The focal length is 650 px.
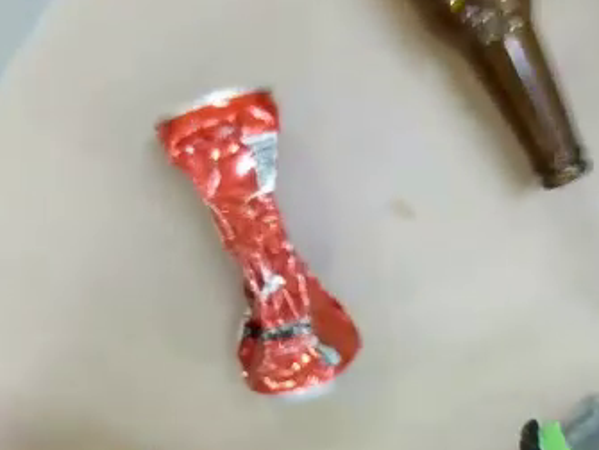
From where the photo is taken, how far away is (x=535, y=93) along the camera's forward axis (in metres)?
0.264

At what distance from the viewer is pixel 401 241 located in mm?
296

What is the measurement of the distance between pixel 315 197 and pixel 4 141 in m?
0.147

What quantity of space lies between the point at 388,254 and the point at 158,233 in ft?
0.345

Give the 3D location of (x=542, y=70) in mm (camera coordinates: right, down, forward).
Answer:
(105, -69, 265)

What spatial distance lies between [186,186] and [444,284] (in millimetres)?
127

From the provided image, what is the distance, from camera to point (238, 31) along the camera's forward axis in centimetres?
28.9

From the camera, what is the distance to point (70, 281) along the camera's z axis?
0.924 feet

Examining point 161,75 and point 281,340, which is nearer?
point 281,340

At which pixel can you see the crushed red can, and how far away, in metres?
[260, 268], 0.243 metres

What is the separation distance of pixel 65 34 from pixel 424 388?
0.781 feet

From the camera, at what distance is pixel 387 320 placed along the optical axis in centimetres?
29.6

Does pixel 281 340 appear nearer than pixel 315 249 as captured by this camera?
Yes

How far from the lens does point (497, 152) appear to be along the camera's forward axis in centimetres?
30.1

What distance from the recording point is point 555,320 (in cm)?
30.5

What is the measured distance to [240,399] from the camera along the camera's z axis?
289 millimetres

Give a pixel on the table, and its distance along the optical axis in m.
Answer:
(75, 295), 0.282 m

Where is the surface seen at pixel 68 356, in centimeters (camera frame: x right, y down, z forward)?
(-10.6, 5.9, 28.1)
